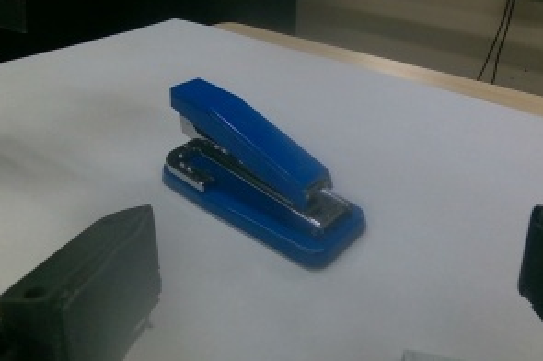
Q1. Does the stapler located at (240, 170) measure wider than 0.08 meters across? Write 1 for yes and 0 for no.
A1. 0

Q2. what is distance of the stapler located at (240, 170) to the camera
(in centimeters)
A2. 23.1 centimeters

